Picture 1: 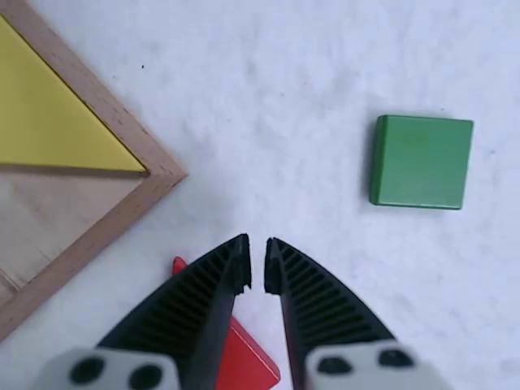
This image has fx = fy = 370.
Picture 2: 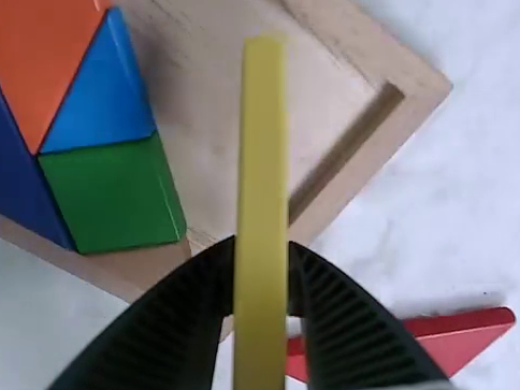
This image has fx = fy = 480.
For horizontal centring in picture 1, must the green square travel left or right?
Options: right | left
left
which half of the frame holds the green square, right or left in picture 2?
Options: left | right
left
